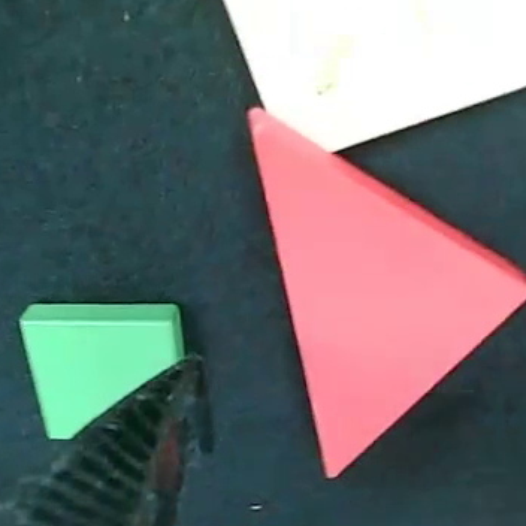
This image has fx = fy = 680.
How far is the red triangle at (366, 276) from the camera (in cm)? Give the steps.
Real size: about 4.4 cm
Opposite edges: (286, 294), (490, 250)
Size in the image = sqrt((490 - 286)^2 + (294 - 250)^2) = 209 px
Depth = focal length * real size / size in the image = 680 * 4.4 / 209 = 14.3 cm
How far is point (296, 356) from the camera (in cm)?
16.2
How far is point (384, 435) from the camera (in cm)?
17.1
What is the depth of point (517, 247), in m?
0.14
